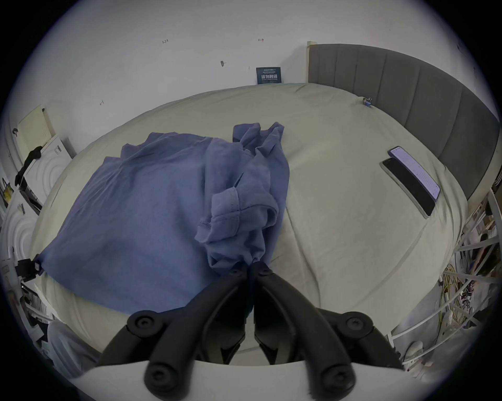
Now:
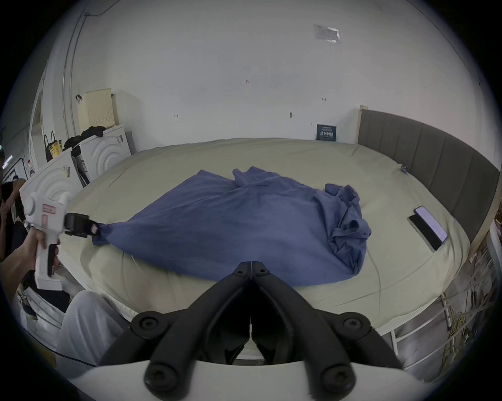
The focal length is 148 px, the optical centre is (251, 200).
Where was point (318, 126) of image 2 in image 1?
[258, 69]
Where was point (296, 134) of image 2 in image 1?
[233, 82]
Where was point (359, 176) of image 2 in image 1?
[301, 110]
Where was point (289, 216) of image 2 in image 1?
[156, 195]
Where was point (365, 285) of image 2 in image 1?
hidden
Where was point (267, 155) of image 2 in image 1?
[181, 113]
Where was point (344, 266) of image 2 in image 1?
hidden
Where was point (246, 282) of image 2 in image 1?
on the gripper
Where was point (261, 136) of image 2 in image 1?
[192, 94]
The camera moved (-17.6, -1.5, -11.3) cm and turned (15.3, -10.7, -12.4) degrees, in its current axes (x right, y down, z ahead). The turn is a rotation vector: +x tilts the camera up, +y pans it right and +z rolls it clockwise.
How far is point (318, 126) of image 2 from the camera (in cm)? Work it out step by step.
Same point in image 1: (258, 69)
Lens distortion: too large to triangulate
Depth ≈ 103.1 cm
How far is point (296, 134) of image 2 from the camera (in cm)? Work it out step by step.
Same point in image 1: (233, 82)
Lens distortion: too large to triangulate
Depth ≈ 109.7 cm
